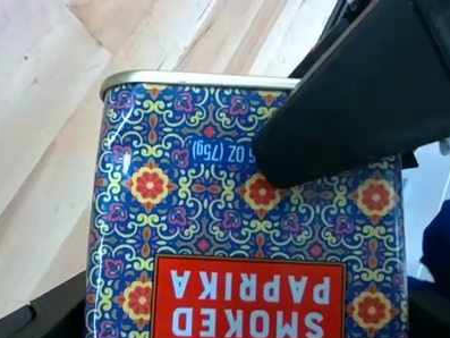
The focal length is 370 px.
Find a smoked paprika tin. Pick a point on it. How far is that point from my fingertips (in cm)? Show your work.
Where the fingertips would meet: at (232, 272), depth ≈ 11.0 cm
Smoked paprika tin: at (246, 289), depth ≈ 6.7 cm
Ahead = object depth − fingertip depth = 6.7 − 11.0 = -4.3 cm
Right of the fingertips ≈ -0.1 cm
Down from the fingertips ≈ -0.4 cm
Distance = √(ahead² + right² + down²) = √((-4.3)² + (-0.1)² + (-0.4)²) = 4.3 cm
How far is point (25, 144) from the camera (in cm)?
23.8
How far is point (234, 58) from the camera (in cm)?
35.5
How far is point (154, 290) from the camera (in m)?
0.066
